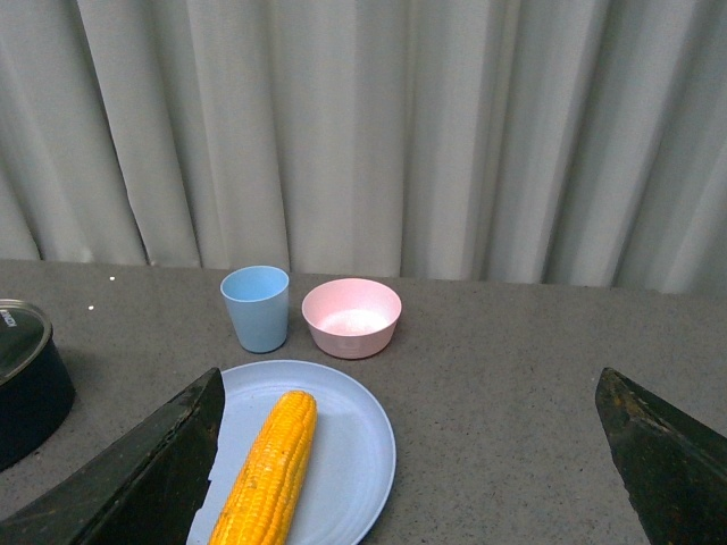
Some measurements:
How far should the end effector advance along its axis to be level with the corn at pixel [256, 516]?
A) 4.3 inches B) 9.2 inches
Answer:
A
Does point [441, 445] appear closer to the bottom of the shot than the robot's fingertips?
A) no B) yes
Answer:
B
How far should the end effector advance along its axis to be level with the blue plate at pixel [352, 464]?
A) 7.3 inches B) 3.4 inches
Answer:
A
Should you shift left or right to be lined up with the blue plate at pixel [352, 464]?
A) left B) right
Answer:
A
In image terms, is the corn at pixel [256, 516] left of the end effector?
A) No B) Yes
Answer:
B
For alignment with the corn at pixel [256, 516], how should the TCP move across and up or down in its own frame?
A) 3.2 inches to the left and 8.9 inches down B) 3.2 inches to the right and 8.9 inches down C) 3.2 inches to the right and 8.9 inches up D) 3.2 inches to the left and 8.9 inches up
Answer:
A
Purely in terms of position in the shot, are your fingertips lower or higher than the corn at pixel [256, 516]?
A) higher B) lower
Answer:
A
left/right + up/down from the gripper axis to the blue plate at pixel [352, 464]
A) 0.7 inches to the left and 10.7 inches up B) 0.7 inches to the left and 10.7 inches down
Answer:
B
